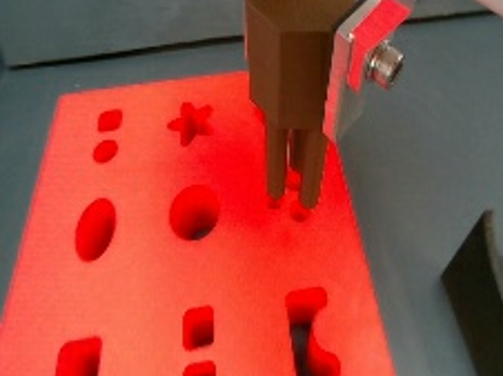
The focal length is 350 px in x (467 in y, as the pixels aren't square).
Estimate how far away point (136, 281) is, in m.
0.222
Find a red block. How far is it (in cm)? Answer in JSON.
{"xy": [192, 265], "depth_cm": 22.8}
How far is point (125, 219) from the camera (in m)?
0.244
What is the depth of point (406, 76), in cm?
39.5
